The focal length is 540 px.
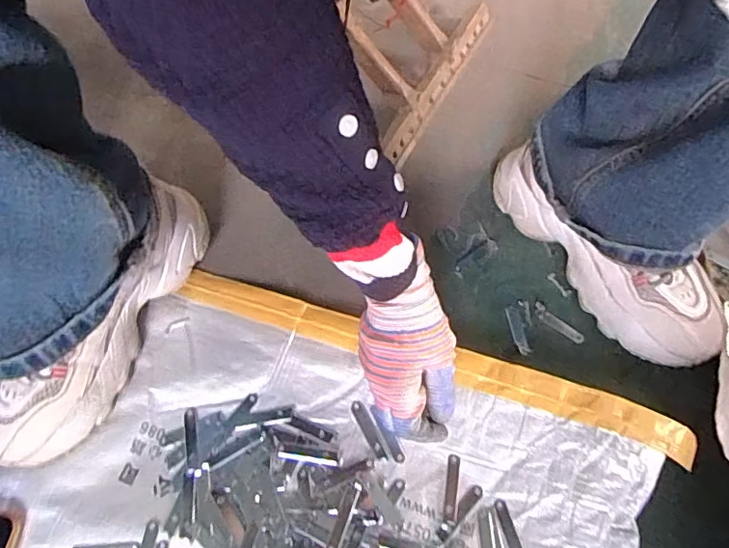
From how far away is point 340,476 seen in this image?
1.410 feet

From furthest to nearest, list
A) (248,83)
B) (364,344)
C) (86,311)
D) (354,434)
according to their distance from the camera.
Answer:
(354,434) → (364,344) → (86,311) → (248,83)

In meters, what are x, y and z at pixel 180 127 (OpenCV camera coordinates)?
(-0.204, -0.162, 0.597)

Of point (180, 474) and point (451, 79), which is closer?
point (180, 474)

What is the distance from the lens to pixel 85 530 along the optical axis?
1.334 feet

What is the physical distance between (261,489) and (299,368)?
102mm

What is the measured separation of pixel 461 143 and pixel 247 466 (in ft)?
1.306

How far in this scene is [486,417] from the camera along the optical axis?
444 millimetres

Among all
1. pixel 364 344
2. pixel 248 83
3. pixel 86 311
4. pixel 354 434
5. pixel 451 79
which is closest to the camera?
pixel 248 83

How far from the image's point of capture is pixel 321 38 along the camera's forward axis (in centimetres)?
25.8

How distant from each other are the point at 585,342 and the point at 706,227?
152 millimetres

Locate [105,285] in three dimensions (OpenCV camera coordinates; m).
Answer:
(-0.167, 0.007, 0.346)

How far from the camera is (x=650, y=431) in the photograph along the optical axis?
1.370 feet

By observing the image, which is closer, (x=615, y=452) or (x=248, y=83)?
(x=248, y=83)

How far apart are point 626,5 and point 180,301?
73.0 centimetres

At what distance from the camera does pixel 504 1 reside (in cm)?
73.1

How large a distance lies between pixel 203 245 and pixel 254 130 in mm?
252

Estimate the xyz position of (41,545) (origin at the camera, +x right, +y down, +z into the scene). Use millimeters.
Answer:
(-241, 203, 401)

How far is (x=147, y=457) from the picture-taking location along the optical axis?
43.5 centimetres

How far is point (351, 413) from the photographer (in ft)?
1.489

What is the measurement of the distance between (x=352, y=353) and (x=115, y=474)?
0.213 metres

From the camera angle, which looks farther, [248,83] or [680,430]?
[680,430]

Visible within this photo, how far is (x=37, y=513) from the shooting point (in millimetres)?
410
